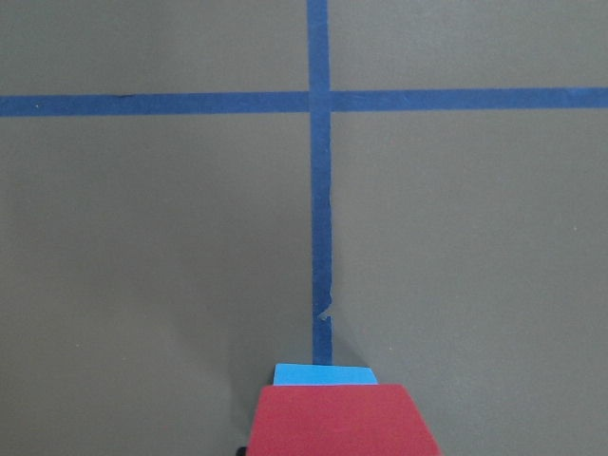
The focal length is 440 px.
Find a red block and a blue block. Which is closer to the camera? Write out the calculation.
Red block: at (344, 420), depth ≈ 13.7 cm
Blue block: at (323, 375), depth ≈ 21.2 cm
Comparison: 13.7 < 21.2
Closer: red block
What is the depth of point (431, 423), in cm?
22.3
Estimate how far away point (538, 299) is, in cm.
22.0
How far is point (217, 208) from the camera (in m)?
0.216
